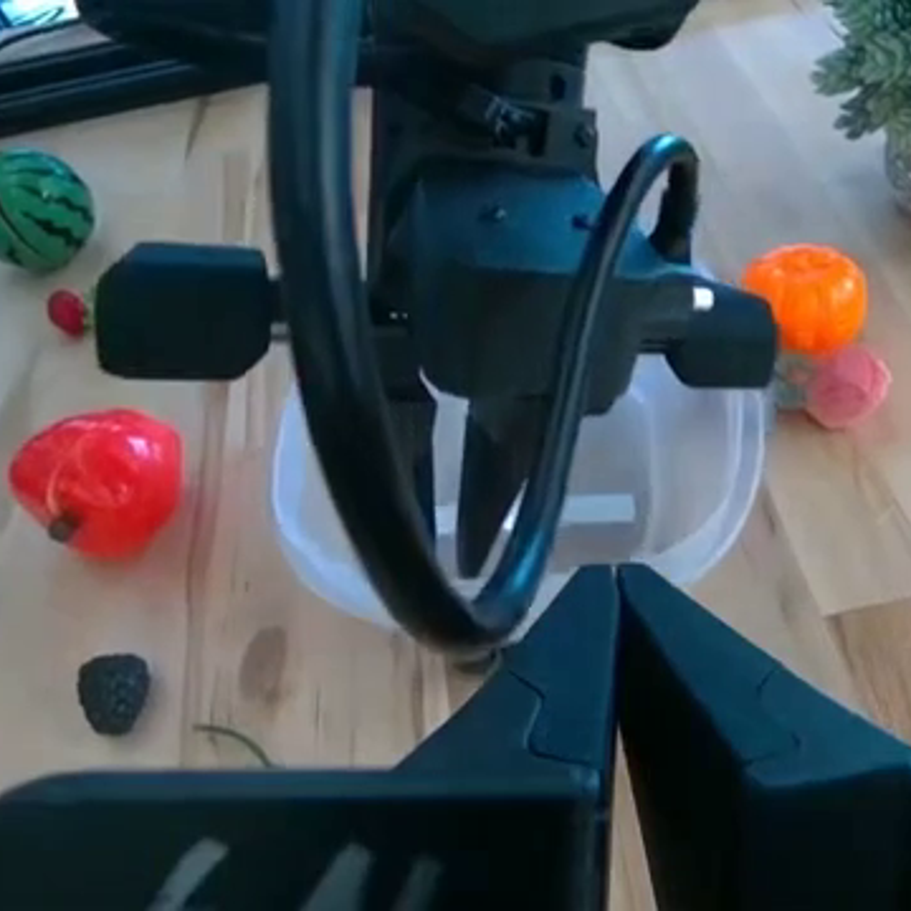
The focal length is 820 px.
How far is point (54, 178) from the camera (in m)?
0.446
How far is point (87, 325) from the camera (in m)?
0.434
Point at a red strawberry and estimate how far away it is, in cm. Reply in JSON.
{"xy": [64, 304], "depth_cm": 42.5}
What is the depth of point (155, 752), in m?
0.282
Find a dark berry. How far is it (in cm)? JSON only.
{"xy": [115, 674], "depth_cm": 28.4}
